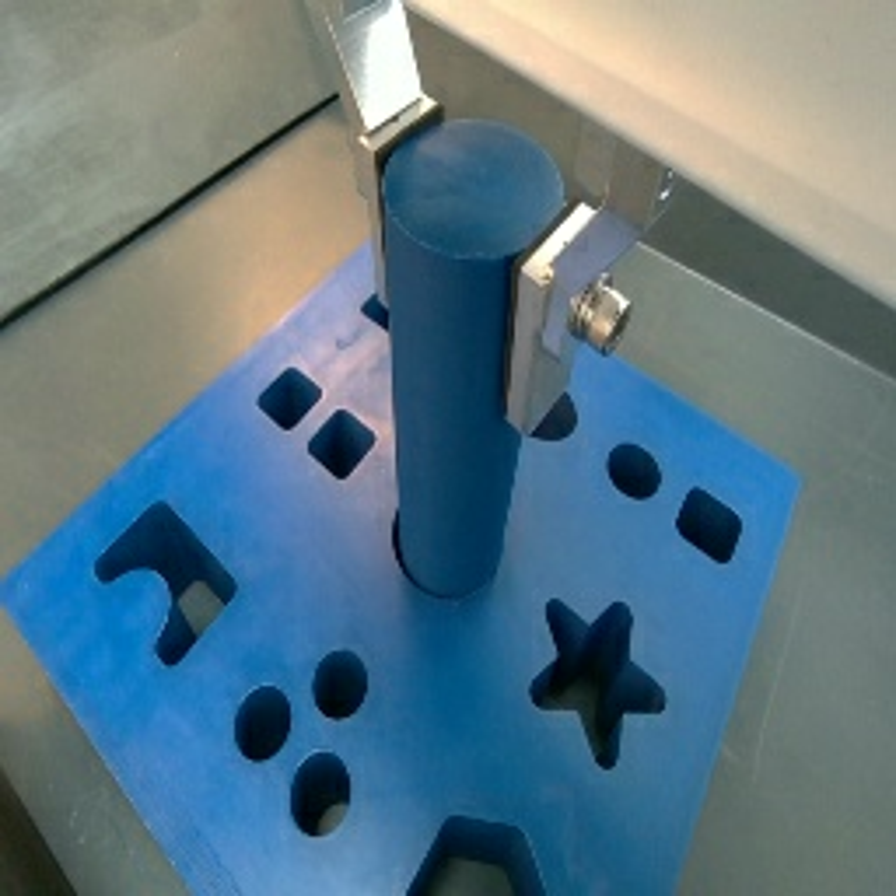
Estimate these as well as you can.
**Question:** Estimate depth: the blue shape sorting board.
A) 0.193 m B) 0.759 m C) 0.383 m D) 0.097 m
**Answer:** A) 0.193 m

